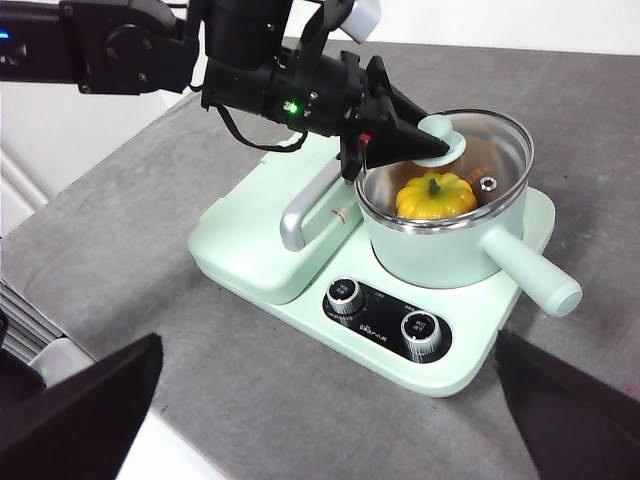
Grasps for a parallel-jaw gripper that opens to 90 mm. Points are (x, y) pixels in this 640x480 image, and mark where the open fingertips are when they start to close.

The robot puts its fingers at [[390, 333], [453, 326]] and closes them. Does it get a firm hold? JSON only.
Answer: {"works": true}

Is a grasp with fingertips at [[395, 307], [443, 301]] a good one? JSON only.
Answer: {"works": false, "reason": "misses"}

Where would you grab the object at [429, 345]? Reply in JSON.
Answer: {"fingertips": [[392, 341], [453, 330]]}

